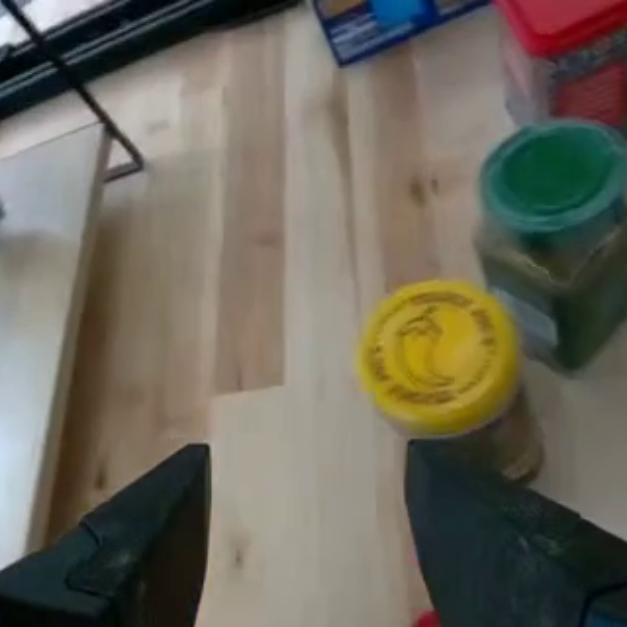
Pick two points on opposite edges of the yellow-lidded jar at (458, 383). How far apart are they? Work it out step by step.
Physical span ≈ 4.3 cm
Edges: (375, 402), (520, 370)
Span in the image = √((520 - 375)² + (402 - 370)²) = 148 px
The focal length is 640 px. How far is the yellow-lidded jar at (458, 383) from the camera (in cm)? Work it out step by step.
Depth = focal length × physical span / span in the image = 640 × 4.3 / 148 = 18.6 cm
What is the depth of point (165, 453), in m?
0.355
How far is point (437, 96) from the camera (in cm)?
38.3
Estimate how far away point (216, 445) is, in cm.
34.3
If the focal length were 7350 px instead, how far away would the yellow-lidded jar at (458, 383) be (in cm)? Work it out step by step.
Depth = focal length × physical span / span in the image = 7350 × 4.3 / 148 = 213.5 cm
